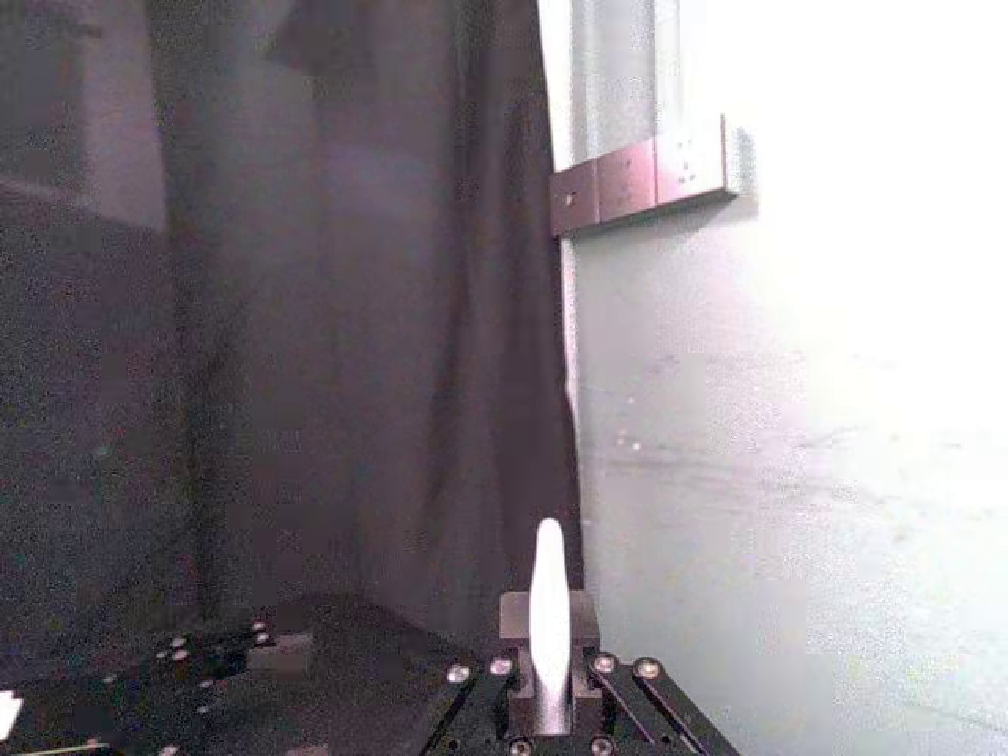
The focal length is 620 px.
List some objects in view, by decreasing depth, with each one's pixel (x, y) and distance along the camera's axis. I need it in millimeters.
- black curtain: [367, 259], 778 mm
- electrical socket panel: [696, 163], 685 mm
- black curtain: [96, 533], 630 mm

